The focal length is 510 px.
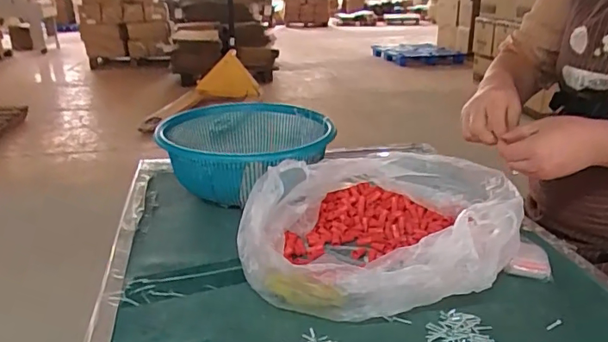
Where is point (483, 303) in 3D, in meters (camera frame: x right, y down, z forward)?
(0.207, 0.153, 0.569)

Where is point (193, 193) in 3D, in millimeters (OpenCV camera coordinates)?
(-186, 38, 861)

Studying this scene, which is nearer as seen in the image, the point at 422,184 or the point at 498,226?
the point at 498,226

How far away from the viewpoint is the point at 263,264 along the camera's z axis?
564 millimetres

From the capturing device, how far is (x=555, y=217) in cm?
79.8

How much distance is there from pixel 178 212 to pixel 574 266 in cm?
58.9

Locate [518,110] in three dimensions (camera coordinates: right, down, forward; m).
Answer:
(0.320, -0.090, 0.745)

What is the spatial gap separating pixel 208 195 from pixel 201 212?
39 mm

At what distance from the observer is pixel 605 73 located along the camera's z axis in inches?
29.09

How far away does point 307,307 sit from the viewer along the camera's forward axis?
0.55 metres

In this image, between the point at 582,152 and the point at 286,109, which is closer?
the point at 582,152

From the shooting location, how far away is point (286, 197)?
2.322ft

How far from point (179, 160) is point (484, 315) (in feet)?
1.70

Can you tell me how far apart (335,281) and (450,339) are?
0.436ft

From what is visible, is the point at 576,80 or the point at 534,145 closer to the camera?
the point at 534,145

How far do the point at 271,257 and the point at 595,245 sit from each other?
0.53m

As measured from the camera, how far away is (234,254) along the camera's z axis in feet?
2.21

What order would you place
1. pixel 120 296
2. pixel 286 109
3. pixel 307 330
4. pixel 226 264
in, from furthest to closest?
pixel 286 109 > pixel 226 264 > pixel 120 296 > pixel 307 330

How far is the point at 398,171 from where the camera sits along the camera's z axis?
0.79 metres

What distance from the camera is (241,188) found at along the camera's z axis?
2.622ft

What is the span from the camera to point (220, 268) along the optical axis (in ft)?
2.14

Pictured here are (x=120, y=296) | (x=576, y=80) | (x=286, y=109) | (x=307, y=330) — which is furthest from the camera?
(x=286, y=109)

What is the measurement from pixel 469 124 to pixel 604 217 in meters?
0.25
